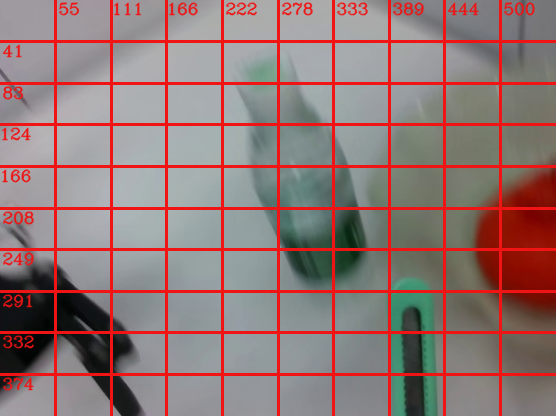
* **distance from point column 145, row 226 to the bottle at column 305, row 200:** 22 cm
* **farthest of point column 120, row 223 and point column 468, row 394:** point column 120, row 223
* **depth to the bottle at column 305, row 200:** 31 cm
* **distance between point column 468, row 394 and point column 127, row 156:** 40 cm
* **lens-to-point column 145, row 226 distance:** 48 cm
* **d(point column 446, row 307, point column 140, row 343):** 23 cm
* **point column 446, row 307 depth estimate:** 35 cm
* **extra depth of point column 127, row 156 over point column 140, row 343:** 15 cm
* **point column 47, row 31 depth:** 65 cm
